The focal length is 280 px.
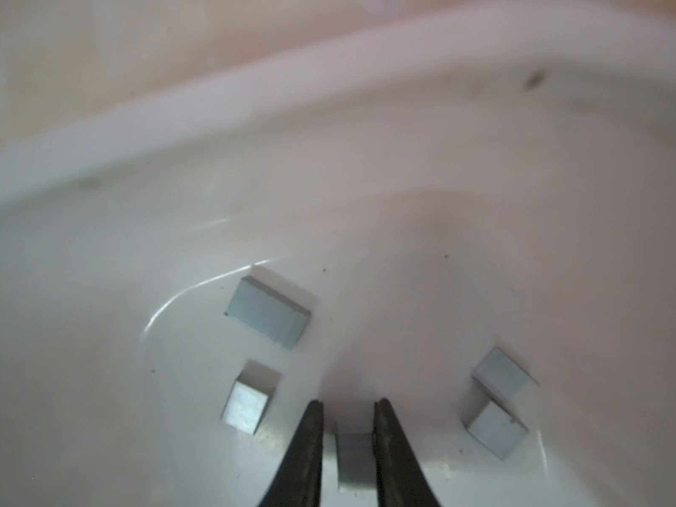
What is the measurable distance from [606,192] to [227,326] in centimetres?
12.8

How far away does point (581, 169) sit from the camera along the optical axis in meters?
0.09

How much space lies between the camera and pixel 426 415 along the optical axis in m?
0.09

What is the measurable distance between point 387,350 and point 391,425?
0.069 feet

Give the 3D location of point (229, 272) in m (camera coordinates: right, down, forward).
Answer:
(-0.036, 0.006, 0.094)

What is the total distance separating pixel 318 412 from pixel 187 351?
4.9 cm

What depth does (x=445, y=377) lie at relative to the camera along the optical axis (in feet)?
0.30

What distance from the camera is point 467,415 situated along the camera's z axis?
0.304 ft

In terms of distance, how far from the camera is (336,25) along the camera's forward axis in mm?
91

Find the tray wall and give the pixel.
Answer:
[251,114]

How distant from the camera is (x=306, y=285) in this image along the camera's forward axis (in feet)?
0.31

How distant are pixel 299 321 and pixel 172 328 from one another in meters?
0.04

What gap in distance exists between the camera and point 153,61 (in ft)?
0.32

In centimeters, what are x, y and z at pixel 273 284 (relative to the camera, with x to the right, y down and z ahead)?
(-2.1, 0.9, 9.4)

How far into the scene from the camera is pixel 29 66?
0.10 metres
